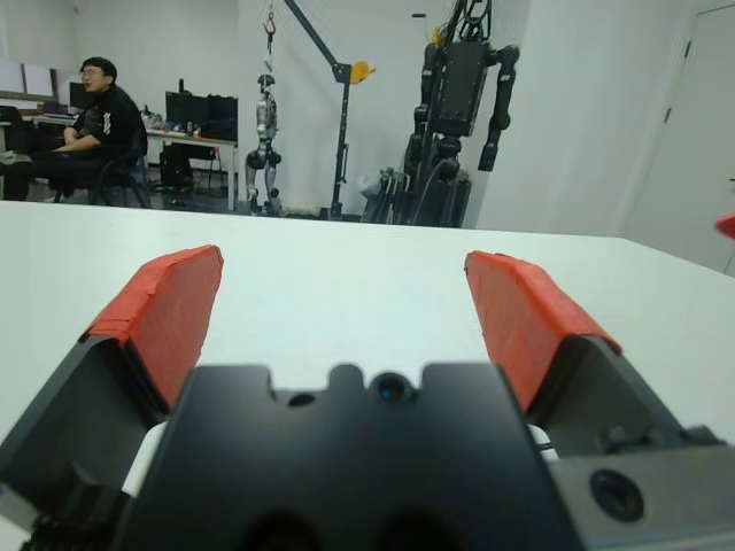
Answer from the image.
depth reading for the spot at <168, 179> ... 4.0 m.
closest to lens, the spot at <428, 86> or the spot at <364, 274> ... The spot at <364, 274>.
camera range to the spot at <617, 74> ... 2.7 m.
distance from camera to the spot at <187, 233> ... 0.5 m.
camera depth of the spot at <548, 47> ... 2.6 m.
